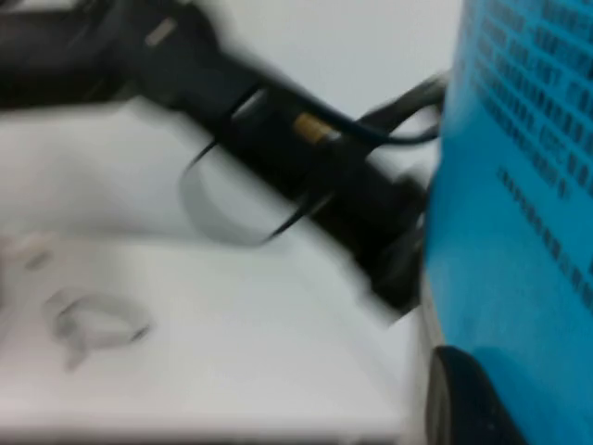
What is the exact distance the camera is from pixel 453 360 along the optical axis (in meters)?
0.10

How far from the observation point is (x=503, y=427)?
0.272ft

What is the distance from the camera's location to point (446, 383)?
97 millimetres

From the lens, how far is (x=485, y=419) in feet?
0.28
